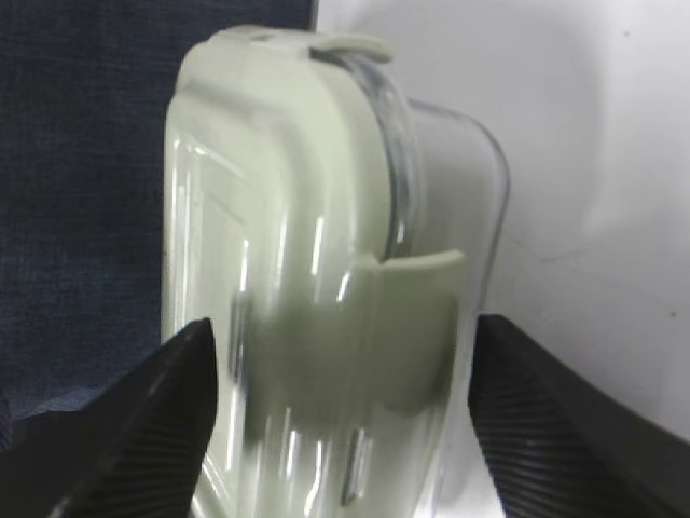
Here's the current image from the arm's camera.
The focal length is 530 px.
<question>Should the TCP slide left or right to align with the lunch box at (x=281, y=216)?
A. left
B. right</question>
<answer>A</answer>
